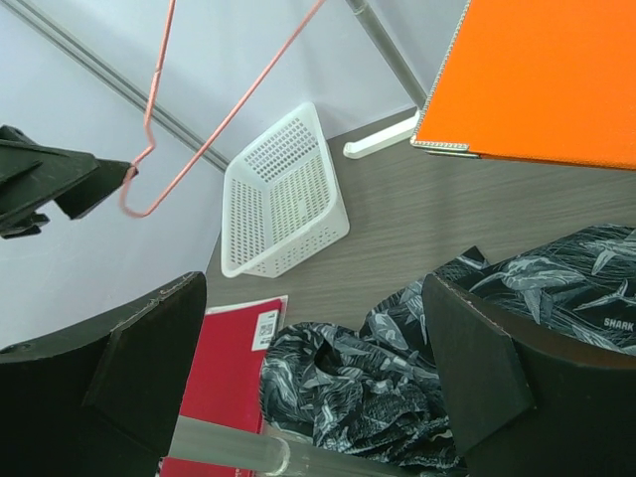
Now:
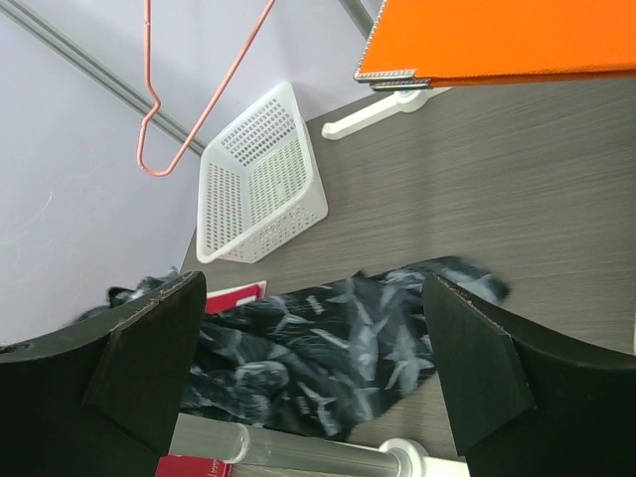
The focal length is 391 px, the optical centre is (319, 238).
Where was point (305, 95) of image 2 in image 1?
[327, 115]
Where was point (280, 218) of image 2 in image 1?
[303, 235]
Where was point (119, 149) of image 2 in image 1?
[147, 164]
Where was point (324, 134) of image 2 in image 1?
[345, 153]
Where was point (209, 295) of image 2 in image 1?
[231, 308]
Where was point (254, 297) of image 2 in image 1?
[277, 311]
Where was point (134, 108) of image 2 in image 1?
[162, 125]
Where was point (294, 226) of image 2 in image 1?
[316, 242]
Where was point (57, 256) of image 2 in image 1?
[87, 267]
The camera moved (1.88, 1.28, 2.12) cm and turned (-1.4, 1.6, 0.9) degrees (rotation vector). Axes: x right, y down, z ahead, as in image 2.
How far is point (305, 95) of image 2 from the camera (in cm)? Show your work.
Match in image 1: (327, 115)
Lens distortion: small
With the camera's turn undone = (327, 115) rotated by (1.4, -1.6, -0.9) degrees = (314, 104)
Parallax in x = 314 − 305 = 9 px, too small to triangulate
Depth ≈ 82.0 cm
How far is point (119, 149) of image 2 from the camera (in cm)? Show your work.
Match in image 1: (147, 164)
Lens distortion: small
With the camera's turn undone = (147, 164) rotated by (1.4, -1.6, -0.9) degrees = (132, 156)
Parallax in x = 132 − 119 = 13 px
Pixels from centre = 132 − 319 = -187 px
Depth = (focal length × move right − pixels from centre × move ahead) ÷ parallax = (391 × 1.88 − (-187) × 2.12) ÷ 13 = (735.08 − (-396.44)) ÷ 13 = 1131.52 ÷ 13 = 87.0 cm
